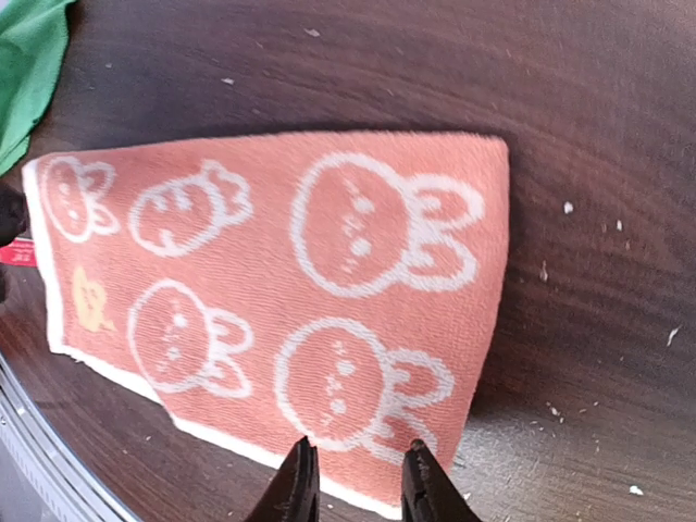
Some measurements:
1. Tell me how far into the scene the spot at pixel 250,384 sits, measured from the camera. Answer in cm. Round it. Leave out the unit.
14
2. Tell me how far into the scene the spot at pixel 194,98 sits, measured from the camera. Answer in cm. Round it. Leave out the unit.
17
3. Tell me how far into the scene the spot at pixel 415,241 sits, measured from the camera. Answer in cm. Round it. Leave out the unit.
12
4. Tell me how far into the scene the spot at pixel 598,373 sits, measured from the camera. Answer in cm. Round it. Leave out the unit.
11
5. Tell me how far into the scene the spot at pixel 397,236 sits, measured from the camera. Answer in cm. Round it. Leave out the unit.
12
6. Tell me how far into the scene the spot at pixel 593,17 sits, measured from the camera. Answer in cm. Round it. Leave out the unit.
11
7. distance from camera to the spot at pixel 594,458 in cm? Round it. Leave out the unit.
11
